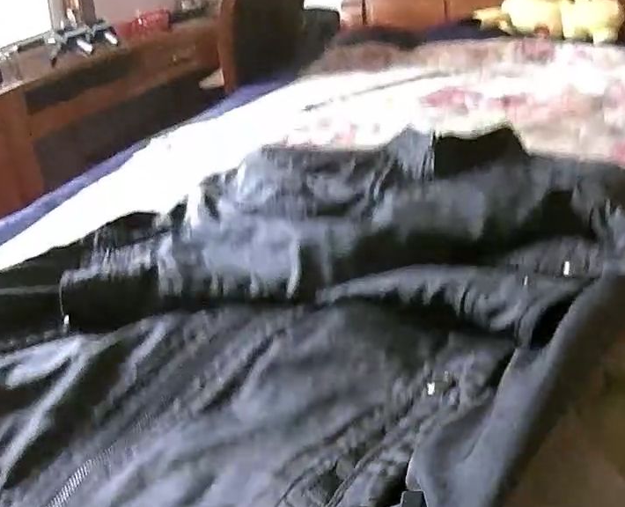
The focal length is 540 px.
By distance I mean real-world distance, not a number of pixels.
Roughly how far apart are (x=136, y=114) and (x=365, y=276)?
155.0 cm

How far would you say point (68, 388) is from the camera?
14.04 inches

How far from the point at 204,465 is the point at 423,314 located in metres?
0.164

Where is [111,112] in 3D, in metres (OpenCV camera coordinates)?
(-0.634, -0.457, 1.640)

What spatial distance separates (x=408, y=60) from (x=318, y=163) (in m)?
0.974

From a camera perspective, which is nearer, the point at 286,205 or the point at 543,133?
the point at 286,205

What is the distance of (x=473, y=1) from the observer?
1819mm

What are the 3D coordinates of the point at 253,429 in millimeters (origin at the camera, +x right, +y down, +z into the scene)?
(-33, 90, 284)

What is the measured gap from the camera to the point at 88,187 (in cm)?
87.5

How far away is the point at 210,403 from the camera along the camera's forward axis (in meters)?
0.312

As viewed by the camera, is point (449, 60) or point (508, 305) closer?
point (508, 305)

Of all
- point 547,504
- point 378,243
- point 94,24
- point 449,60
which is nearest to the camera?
point 547,504

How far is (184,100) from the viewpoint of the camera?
1908mm

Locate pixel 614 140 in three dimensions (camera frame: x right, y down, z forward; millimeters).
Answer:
(398, -173, 683)

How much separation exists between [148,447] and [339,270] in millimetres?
182

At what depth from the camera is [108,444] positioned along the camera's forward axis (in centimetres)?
30.6

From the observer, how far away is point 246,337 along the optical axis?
14.30 inches

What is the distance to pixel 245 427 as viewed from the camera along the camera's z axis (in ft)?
0.944

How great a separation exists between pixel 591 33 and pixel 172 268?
1609 millimetres

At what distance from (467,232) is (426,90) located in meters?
0.730

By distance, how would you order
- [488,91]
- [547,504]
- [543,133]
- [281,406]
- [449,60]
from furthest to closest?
[449,60]
[488,91]
[543,133]
[281,406]
[547,504]

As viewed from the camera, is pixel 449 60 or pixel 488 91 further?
pixel 449 60

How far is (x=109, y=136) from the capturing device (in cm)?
165.0
